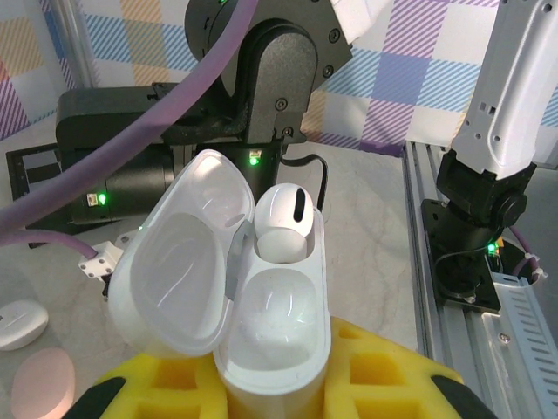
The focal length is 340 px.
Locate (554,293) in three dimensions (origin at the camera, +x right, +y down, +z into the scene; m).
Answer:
(0.344, 0.102, 0.415)

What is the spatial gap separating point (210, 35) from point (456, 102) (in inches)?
24.48

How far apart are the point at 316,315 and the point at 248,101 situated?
12.4cm

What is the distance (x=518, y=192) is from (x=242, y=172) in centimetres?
32.1

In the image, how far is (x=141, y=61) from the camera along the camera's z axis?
750 millimetres

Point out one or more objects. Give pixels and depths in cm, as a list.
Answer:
- white charging case [262, 332]: 6.6 cm

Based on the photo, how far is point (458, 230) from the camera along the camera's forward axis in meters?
0.417

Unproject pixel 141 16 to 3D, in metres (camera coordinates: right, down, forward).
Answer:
(-0.270, -0.396, 0.691)

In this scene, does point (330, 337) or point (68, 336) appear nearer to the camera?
point (330, 337)

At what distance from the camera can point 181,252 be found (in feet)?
0.213

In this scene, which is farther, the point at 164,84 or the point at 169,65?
the point at 169,65

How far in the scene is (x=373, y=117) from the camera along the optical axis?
0.701 metres

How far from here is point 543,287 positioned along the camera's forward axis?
42.2cm

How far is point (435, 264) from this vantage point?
0.428 meters

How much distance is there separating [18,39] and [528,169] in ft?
2.762

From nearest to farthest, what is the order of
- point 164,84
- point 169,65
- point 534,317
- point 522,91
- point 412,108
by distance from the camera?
point 164,84, point 522,91, point 534,317, point 412,108, point 169,65

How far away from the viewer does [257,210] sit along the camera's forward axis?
8.7 cm

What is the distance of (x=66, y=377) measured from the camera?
0.915ft
